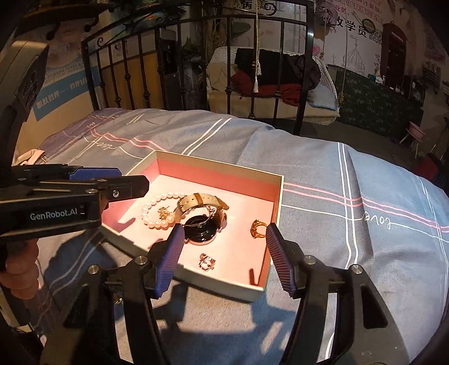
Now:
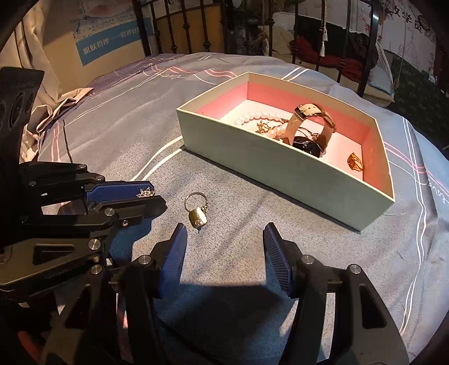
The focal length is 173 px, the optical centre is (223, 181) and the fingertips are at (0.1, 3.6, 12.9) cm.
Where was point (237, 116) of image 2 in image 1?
[144, 202]
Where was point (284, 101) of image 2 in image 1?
[191, 173]
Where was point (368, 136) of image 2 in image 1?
[277, 194]
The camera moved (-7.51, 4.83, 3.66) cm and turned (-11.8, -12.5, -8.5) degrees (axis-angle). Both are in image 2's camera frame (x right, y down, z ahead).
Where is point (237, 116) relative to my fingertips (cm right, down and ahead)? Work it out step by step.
Same point in image 1: (144, 202)
Lens distortion: too large to triangulate
Depth ≈ 22.1 cm
Right of the camera ≈ 1.9 cm
Down from the camera ≈ -8.8 cm
Offset = (right, down, depth) - fingertips = (1.9, -8.8, 22.1) - (0.1, 3.6, 12.9) = (1.8, -12.4, 9.2) cm
If I closed now, would that point be between the fingertips? no
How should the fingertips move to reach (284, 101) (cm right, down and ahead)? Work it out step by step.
Same point in image 1: (191, 173)
Lens distortion: too large to triangulate
Depth ≈ 22.1 cm
Right of the camera ≈ 8.8 cm
Down from the camera ≈ -11.7 cm
Offset = (right, down, depth) - fingertips = (8.8, -11.7, 22.1) - (0.1, 3.6, 12.9) = (8.7, -15.3, 9.2) cm
If I closed now, would that point be between the fingertips? no
